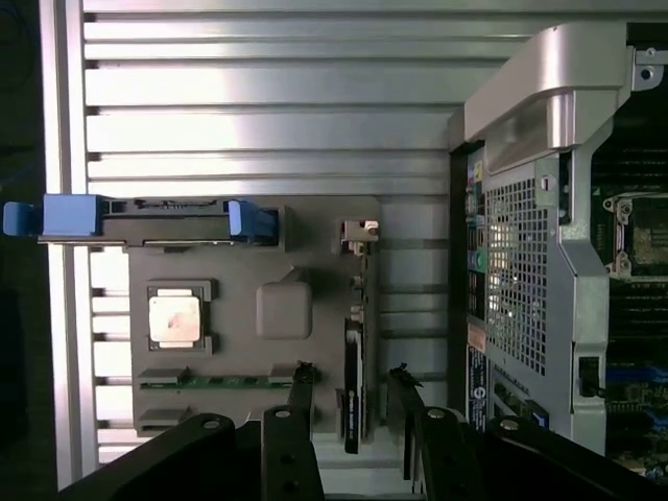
Looking at the surface at (425, 231) and the silvery bracket at (357, 231), the one further back is the surface at (425, 231).
A straight line from the silvery bracket at (357, 231) to the surface at (399, 348) would be 16.9 cm long.
Taking depth into account, the surface at (130, 253) and the surface at (214, 317) are 9.2 cm apart.
Comparing the surface at (408, 413) with the surface at (130, 253), the nearer to the camera is the surface at (408, 413).
Measured in 3D, the distance from the surface at (425, 231) to the surface at (220, 146) is 19.5 cm.
Between the surface at (408, 413) and the surface at (97, 406), the distance is 36.2 cm.
The range from the camera to the surface at (399, 348) is 36.7 cm.
The range from the camera to the surface at (220, 146) is 36.0 cm.
